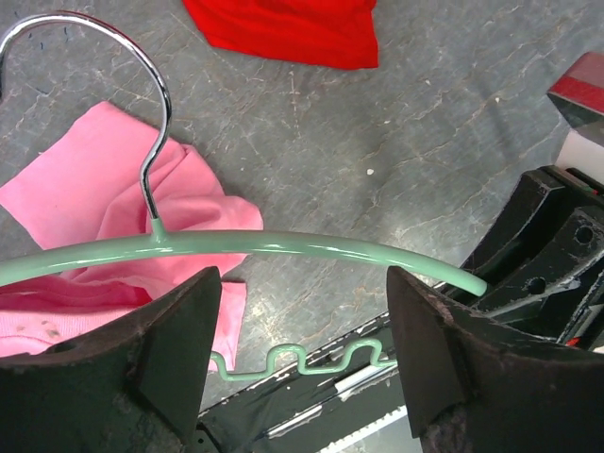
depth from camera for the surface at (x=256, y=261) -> 40.4 cm
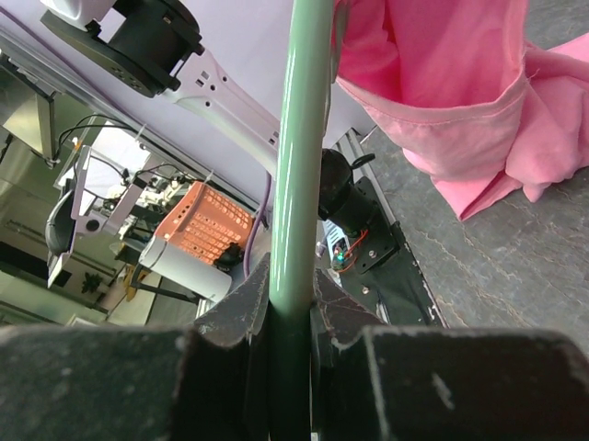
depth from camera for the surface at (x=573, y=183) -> 33.6 cm
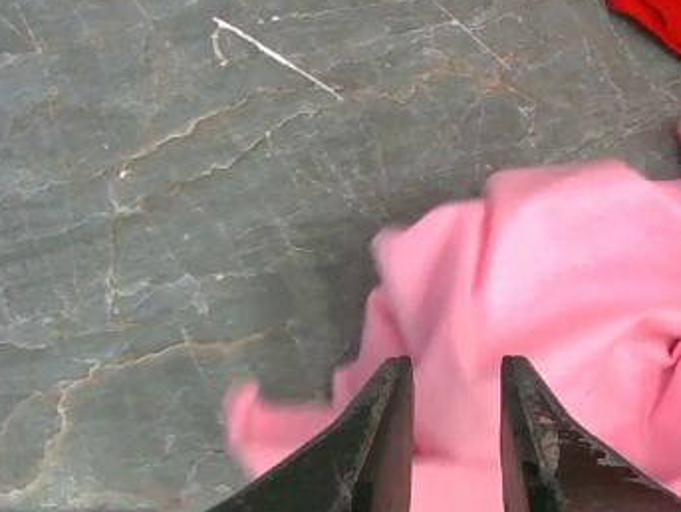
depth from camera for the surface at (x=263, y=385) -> 32.3 cm
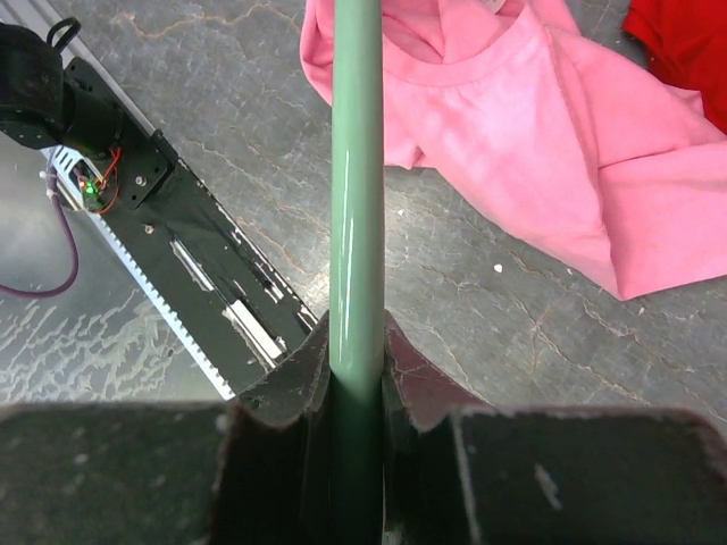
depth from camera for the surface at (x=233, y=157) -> 45.2 cm
